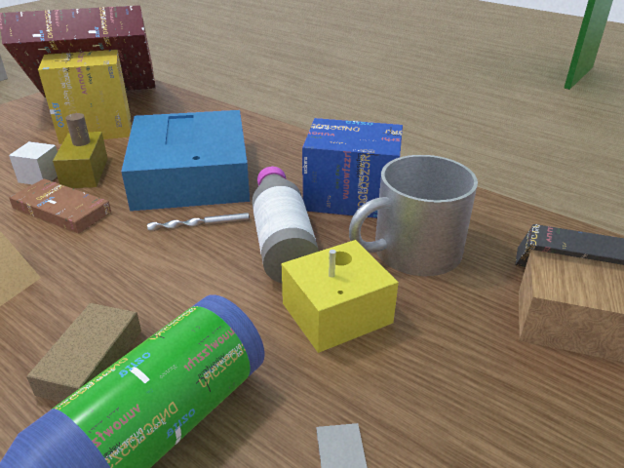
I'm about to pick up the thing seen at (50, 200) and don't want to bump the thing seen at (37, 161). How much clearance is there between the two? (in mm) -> 9
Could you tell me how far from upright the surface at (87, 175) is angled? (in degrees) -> 0
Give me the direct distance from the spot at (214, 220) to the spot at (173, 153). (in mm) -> 91
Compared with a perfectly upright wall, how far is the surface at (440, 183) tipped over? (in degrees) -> 0
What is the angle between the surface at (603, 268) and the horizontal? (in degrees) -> 0
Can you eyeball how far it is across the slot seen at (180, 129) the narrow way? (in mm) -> 30
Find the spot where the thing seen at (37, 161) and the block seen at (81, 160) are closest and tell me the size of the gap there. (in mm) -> 7
